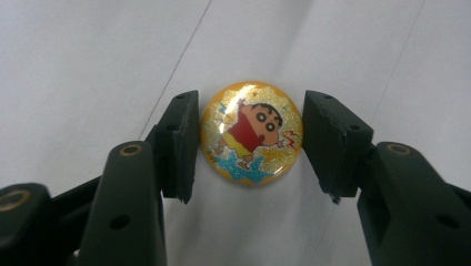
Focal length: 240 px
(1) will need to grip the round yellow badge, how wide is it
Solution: 3.9 centimetres
